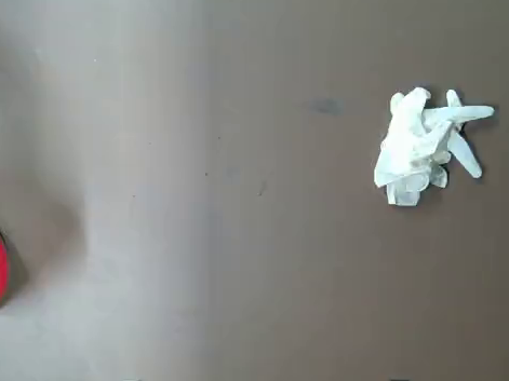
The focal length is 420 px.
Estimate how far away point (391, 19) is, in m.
0.574
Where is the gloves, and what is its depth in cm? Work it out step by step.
Pixel: (422, 148)
Opposite edges: (383, 139), (476, 157)
Size in the image = √((476 - 383)² + (157 - 139)²) = 95 px
True size ≈ 13.1 cm
Depth = focal length · true size / size in the image = 420 · 13.1 / 95 = 57.9 cm
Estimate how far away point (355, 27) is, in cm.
57.8
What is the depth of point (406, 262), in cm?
60.6
